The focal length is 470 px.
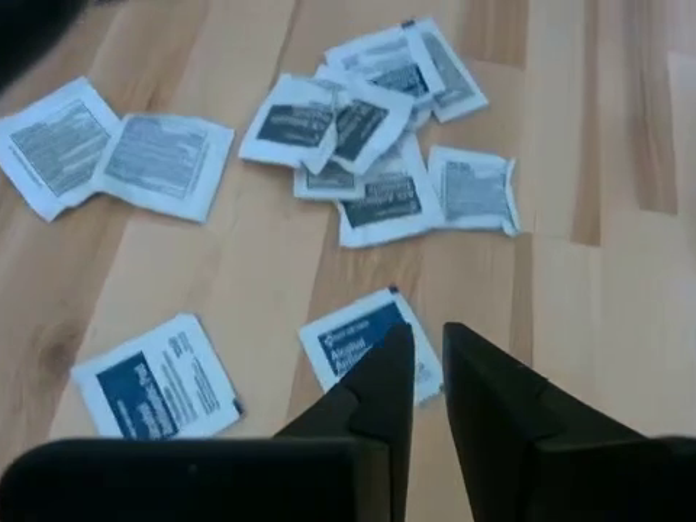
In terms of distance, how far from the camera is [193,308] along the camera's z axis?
20.4 centimetres

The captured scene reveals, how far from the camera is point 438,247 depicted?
0.22 m

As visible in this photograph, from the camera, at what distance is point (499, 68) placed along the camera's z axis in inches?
10.02

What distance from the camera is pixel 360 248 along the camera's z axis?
0.21 metres

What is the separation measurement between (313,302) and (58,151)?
0.448 ft

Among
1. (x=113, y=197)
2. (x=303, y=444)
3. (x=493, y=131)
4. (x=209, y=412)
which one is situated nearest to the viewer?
(x=303, y=444)

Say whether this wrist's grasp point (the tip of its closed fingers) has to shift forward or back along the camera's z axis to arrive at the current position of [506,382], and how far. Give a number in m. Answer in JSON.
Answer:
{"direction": "back", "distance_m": 0.036}

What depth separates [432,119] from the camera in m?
0.24

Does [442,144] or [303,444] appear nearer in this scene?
[303,444]

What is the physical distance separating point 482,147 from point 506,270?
67 millimetres

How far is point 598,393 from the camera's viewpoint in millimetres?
197

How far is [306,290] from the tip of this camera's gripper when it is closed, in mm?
107

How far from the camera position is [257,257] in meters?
0.21

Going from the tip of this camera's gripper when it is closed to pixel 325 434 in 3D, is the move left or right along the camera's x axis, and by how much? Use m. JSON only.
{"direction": "left", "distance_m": 0.022}

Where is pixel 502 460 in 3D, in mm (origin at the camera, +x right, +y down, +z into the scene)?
(22, 29, 66)

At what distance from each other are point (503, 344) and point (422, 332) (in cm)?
3.7

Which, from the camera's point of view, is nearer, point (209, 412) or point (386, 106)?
point (209, 412)

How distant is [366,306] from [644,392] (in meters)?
0.13

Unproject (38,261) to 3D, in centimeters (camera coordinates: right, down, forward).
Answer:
(-13.1, 0.0, 20.9)

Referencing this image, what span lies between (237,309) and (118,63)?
5.64 inches

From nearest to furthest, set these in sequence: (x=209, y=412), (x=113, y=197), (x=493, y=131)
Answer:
1. (x=209, y=412)
2. (x=113, y=197)
3. (x=493, y=131)

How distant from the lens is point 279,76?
0.807 ft

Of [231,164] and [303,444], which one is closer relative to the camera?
[303,444]

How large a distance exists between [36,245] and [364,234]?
0.462 ft

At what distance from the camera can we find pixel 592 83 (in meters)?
0.25

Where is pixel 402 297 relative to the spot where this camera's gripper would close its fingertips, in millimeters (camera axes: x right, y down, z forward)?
(5, -4, 99)

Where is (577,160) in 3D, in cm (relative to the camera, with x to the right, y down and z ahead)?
(12.0, -5.3, 23.7)
